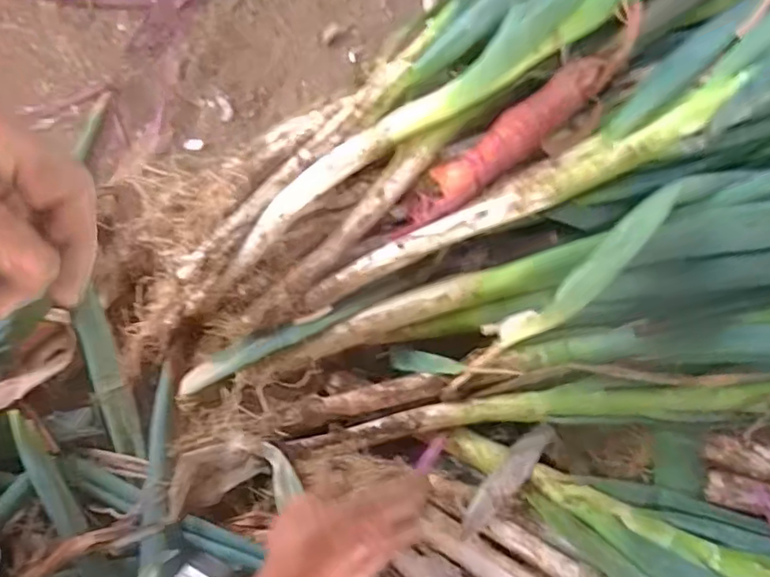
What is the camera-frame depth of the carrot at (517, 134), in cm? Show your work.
Edges: (392, 239), (641, 27)
Real span across the view ≈ 27.9 cm
Span in the image = √((641 − 392)² + (239 − 27)²) = 327 px
Focal length ≈ 590 px
Depth = focal length × real span / span in the image = 590 × 27.9 / 327 = 50.3 cm
